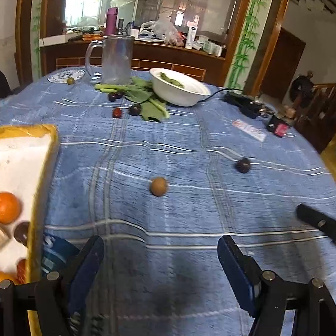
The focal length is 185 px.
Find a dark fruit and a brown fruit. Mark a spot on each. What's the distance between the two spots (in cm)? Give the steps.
Dark fruit: pixel (243, 165), depth ≈ 27.0 cm
Brown fruit: pixel (158, 186), depth ≈ 21.0 cm
Gap across the image ≈ 13.9 cm
Depth gap = 27.0 - 21.0 = 6.0 cm
Straight-line distance = √(gap across the image² + depth gap²) = √(13.9² + 6.0²) = 15.1 cm
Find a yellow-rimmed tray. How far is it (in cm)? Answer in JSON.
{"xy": [45, 178], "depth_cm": 17.4}
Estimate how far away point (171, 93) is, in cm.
35.8
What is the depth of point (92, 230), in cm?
16.4
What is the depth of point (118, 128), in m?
0.295
